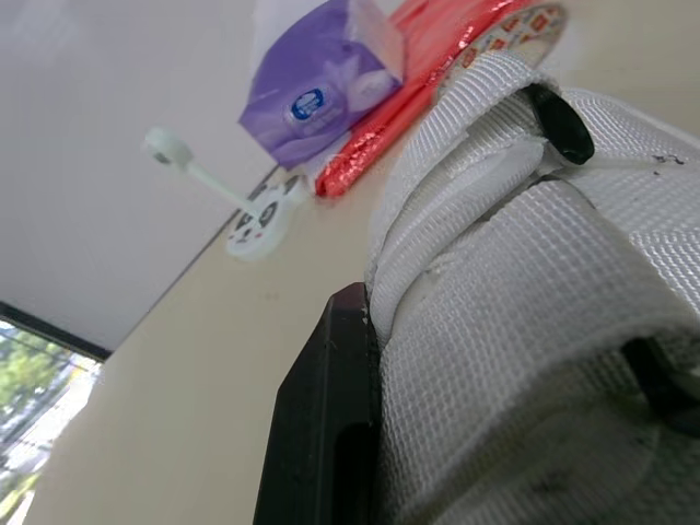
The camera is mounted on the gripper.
1. Tell me how far into the scene the white woven straps located at 515,306 sits, measured from the camera.
Approx. 5.4 cm
2. depth of the point at 476,39
Approx. 29.3 cm
3. what's the real distance the white woven straps located at 515,306 to the point at 339,114
Approx. 29.0 cm
4. Give me the range from the camera to the point at 650,246.
Approx. 6.3 cm
